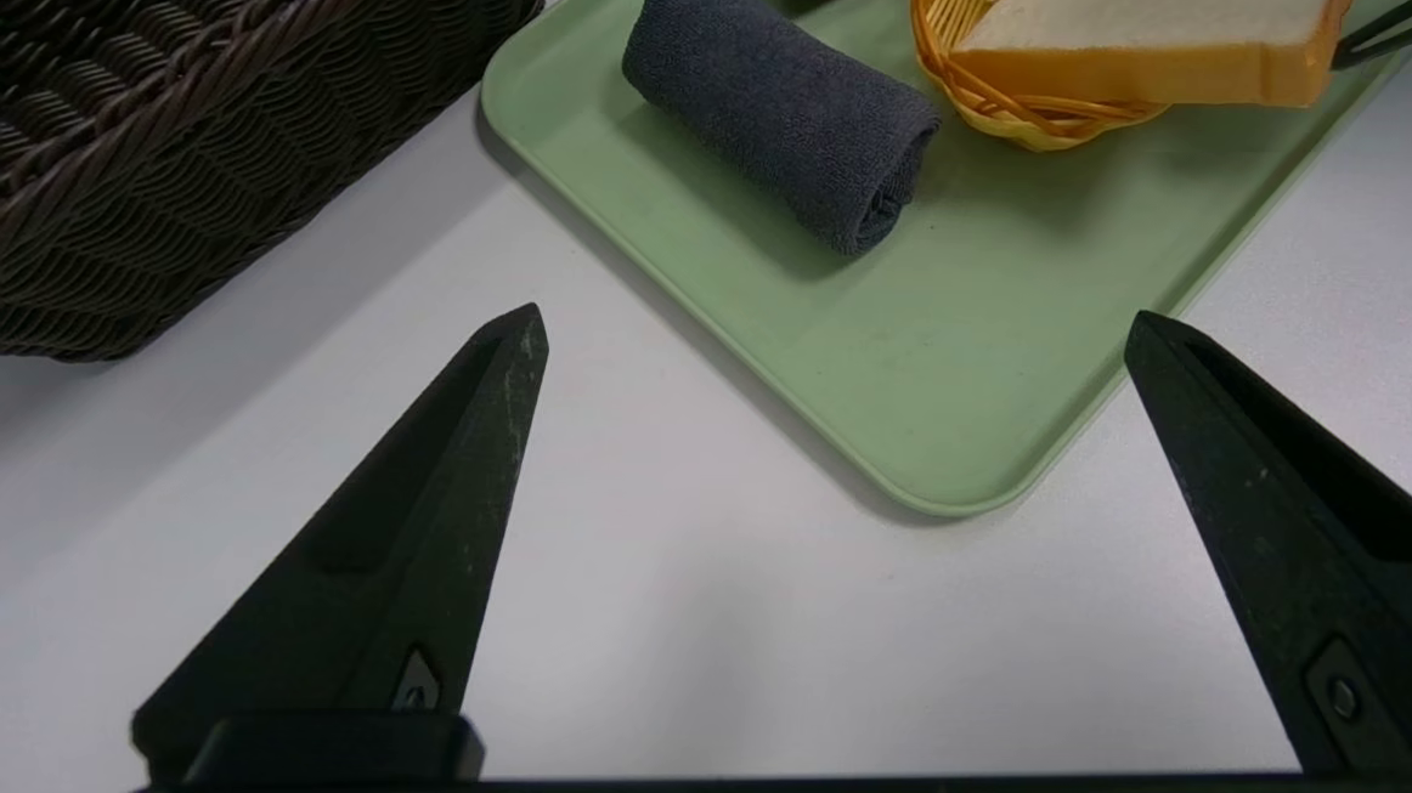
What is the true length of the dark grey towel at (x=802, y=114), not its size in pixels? 11.7 cm
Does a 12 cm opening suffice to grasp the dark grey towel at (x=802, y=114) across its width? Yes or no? Yes
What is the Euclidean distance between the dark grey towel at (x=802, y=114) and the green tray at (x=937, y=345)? 9.2 cm
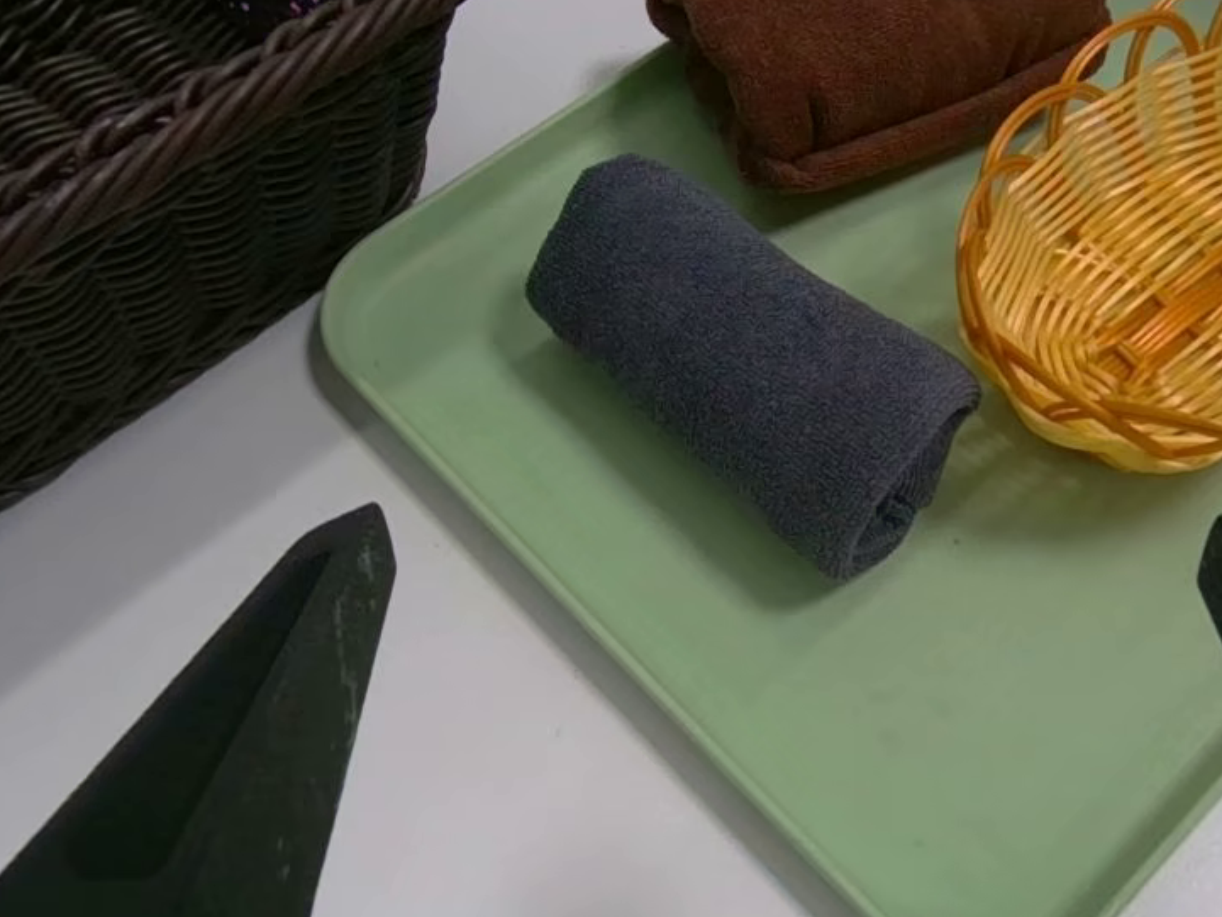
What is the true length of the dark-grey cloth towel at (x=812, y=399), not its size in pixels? 11.9 cm
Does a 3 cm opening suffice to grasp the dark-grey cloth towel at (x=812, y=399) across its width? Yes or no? No
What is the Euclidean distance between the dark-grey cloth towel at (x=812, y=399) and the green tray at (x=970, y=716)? 8.6 cm
